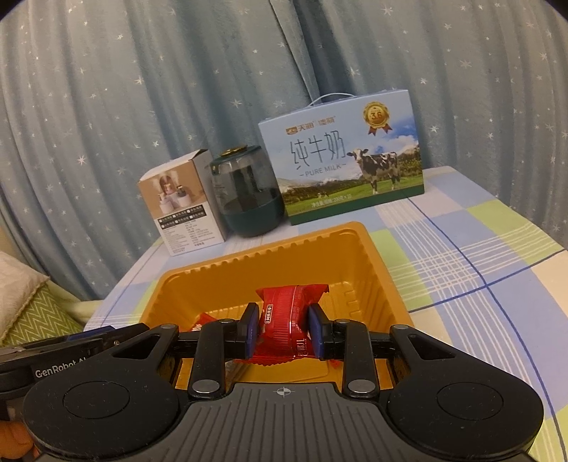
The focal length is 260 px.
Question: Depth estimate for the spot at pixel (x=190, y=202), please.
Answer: Roughly 0.500m.

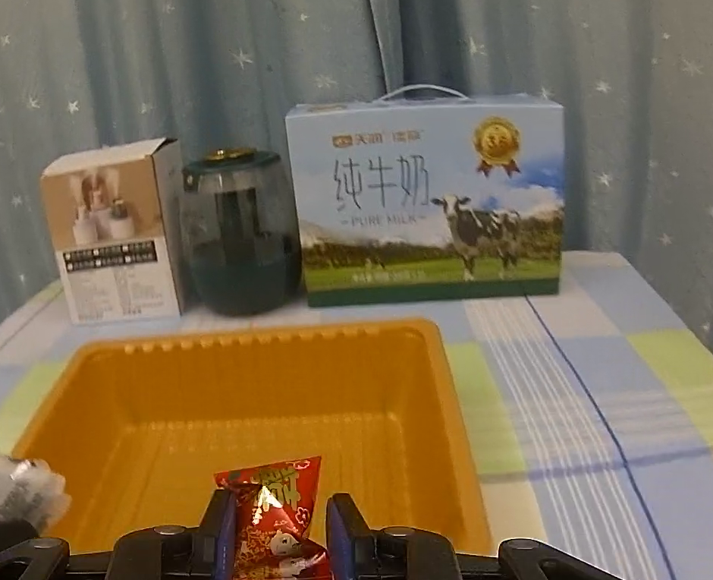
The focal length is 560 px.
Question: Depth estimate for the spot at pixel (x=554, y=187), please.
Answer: Roughly 0.555m.

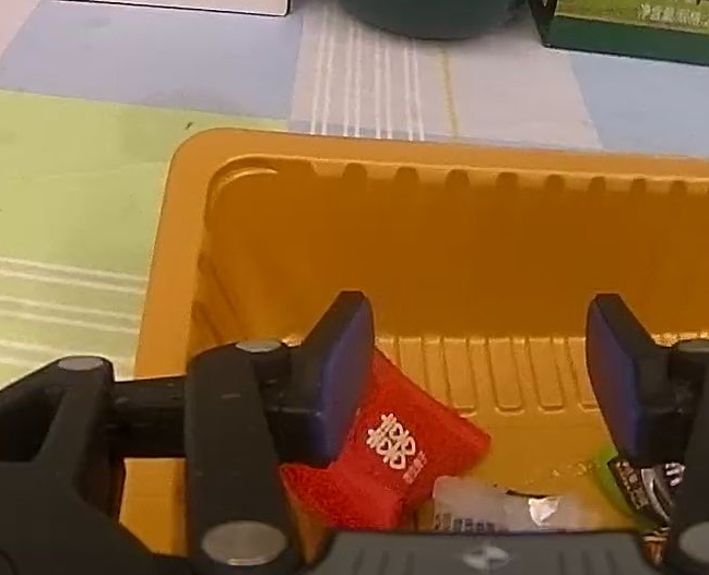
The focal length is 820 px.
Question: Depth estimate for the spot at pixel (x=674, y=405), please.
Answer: Roughly 0.096m.

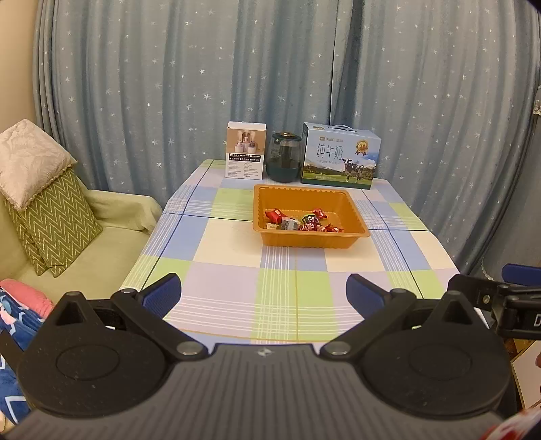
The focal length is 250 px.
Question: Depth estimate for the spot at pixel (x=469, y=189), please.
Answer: Roughly 1.057m.

